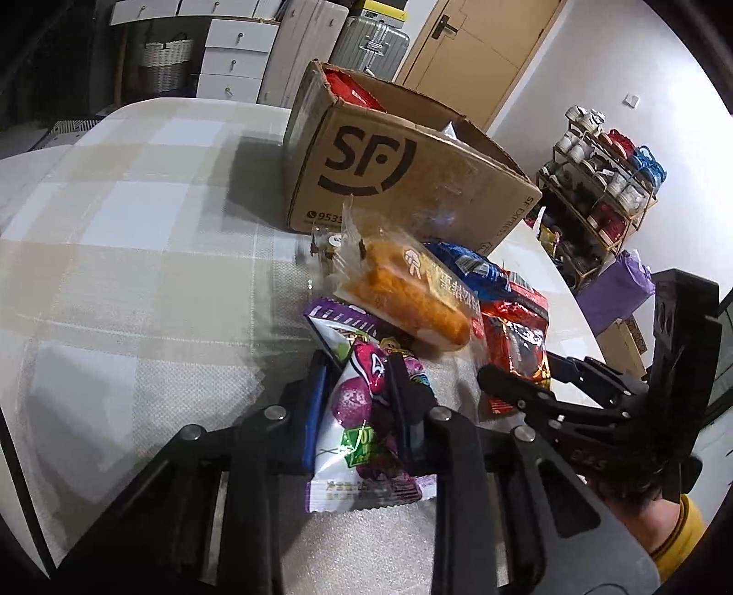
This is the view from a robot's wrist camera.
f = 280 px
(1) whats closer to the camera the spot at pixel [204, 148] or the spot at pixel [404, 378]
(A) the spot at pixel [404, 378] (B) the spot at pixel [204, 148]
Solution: A
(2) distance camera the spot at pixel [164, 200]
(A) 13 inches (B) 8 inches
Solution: B
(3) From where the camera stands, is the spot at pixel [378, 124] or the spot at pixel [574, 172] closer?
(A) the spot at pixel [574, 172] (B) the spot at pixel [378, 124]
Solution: B
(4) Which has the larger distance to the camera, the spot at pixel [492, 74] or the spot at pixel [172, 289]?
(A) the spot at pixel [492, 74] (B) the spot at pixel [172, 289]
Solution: A
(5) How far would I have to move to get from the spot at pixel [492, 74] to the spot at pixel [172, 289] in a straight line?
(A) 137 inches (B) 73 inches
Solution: A
